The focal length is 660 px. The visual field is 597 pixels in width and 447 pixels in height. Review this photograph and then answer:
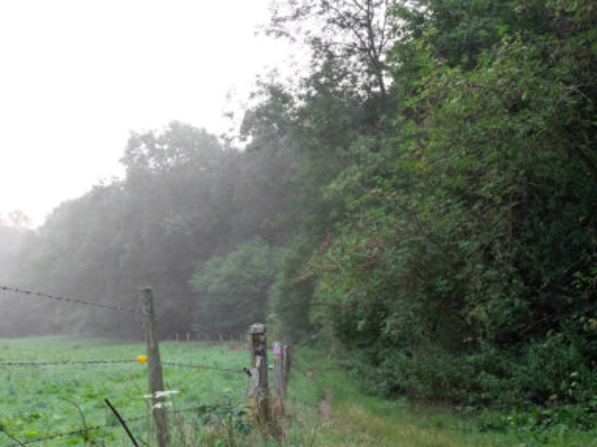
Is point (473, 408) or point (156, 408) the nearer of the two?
point (156, 408)

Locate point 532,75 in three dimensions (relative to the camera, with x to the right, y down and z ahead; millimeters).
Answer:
(3390, -2159, 9130)

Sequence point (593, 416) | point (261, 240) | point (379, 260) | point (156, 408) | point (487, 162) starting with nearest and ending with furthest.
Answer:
point (156, 408) < point (593, 416) < point (487, 162) < point (379, 260) < point (261, 240)

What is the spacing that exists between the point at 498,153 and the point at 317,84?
39.9ft

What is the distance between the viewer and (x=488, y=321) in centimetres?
1056

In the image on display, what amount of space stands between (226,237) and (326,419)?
42.2 meters

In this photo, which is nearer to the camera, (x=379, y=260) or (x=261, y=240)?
(x=379, y=260)

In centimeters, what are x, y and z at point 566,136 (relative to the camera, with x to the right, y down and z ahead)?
(409, -135, 949)

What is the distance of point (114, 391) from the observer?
13405mm

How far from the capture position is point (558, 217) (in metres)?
10.8

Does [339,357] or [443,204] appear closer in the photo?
[443,204]

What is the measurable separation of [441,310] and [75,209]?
4871 cm

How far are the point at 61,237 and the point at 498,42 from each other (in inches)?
2067

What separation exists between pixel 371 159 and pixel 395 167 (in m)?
1.66

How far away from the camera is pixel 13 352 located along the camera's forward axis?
25.2m

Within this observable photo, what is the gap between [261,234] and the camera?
4731cm

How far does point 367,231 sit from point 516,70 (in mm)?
4678

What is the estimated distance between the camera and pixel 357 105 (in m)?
21.1

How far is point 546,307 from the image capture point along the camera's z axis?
436 inches

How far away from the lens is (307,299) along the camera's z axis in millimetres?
25334

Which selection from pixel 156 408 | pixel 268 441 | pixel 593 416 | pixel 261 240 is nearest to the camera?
pixel 156 408

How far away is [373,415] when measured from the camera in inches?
425

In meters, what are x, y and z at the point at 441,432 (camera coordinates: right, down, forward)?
(2.05, 2.99, 9.03)
